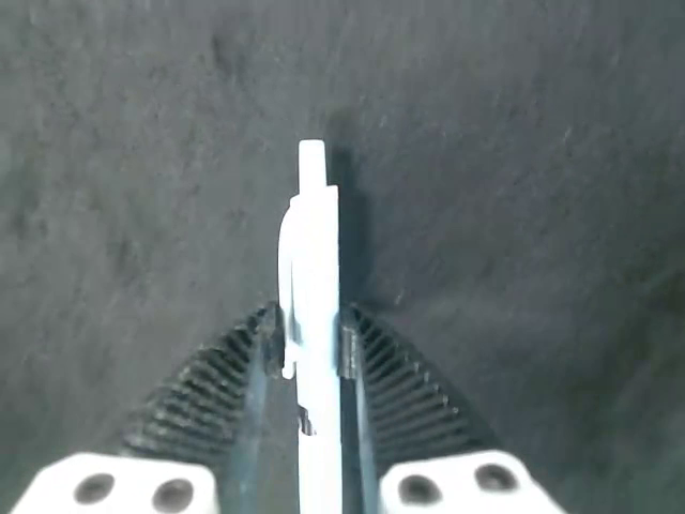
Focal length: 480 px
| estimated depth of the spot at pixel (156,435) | 9 cm |
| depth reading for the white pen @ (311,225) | 11 cm |
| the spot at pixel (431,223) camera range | 12 cm |
